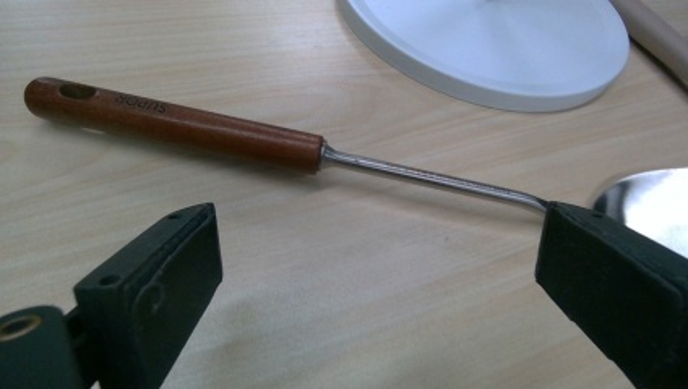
[request] what is distance of the red-brown handle located at (174,123) to the camera
[reply] 14.7 centimetres
[request] depth of the surface at (481,34)
[reply] 22.9 centimetres
[request] The surface at (265,235) or the surface at (257,72): which one is nearer the camera?
[reply] the surface at (265,235)
